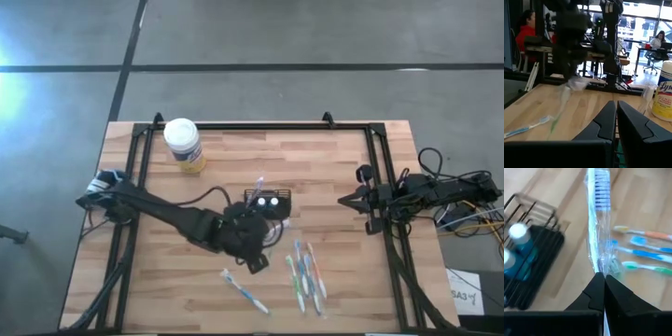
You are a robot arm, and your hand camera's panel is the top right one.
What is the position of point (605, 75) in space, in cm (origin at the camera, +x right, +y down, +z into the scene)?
(8.9, -4.4, 75.8)

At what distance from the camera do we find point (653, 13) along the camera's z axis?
11.432 feet

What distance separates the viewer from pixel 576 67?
32.0 centimetres

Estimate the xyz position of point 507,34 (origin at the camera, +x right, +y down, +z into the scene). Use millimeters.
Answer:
(-1699, -1056, 3431)

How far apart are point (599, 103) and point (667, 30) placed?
373.4cm

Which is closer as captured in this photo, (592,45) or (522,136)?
(592,45)

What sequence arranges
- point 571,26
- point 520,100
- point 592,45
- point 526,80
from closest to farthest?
point 571,26 < point 592,45 < point 520,100 < point 526,80

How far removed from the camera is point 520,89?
0.71 metres

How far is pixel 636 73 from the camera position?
3496 mm

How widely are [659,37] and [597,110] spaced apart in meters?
3.34

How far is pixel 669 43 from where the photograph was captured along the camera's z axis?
3250mm

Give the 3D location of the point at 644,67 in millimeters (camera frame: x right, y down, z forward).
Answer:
(1334, -388, 3522)

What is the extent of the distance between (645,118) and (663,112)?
1.743ft

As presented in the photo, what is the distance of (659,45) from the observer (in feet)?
10.88

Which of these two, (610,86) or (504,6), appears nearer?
(610,86)

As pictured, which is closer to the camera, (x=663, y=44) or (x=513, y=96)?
(x=513, y=96)

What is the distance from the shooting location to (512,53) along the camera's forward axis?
11.954ft

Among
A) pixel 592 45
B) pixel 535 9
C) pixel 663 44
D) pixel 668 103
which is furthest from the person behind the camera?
pixel 663 44

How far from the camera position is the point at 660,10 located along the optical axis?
11.284 ft

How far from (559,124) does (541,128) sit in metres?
0.05

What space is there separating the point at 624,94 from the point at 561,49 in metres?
0.51

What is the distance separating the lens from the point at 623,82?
0.78 metres

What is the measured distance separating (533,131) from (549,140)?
0.06 metres
